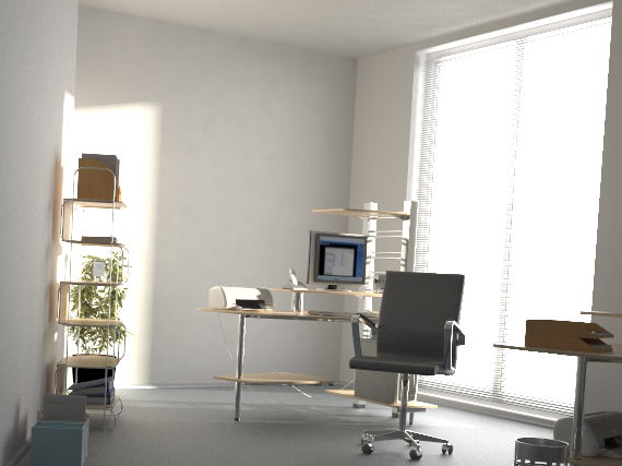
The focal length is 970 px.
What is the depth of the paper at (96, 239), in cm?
617.1
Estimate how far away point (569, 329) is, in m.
4.177
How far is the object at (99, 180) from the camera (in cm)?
599.0
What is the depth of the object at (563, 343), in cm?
421.1
